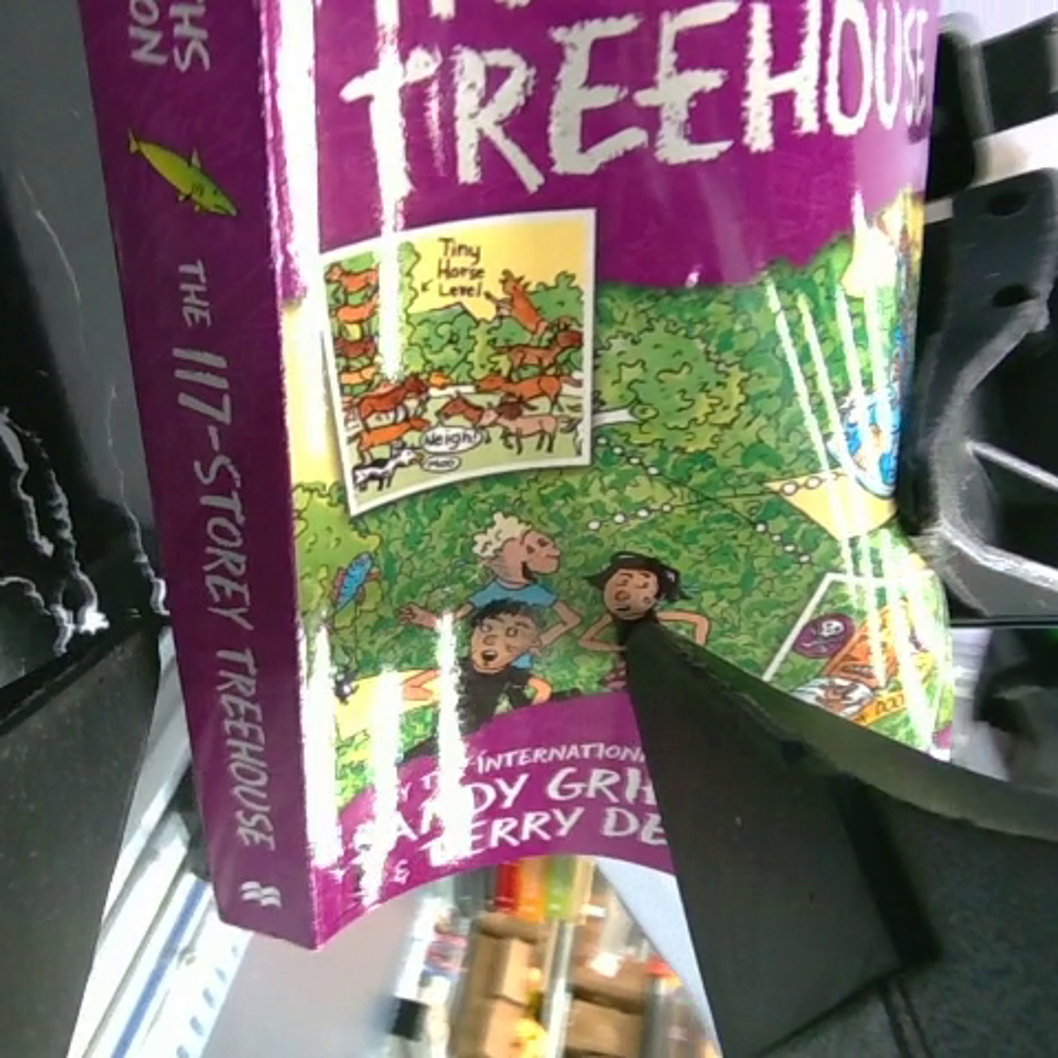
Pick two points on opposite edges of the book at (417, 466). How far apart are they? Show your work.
True size: about 11.0 cm
Edges: (152, 473), (892, 456)
Size in the image = sqrt((892 - 152)^2 + (473 - 456)^2) = 740 px
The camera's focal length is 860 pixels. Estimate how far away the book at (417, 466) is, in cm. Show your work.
Depth = focal length * true size / size in the image = 860 * 11.0 / 740 = 12.8 cm
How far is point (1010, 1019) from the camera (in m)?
0.063
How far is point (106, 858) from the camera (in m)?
0.126
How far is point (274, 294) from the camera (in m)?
0.107
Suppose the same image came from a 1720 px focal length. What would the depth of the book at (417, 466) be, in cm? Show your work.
Depth = focal length * true size / size in the image = 1720 * 11.0 / 740 = 25.6 cm
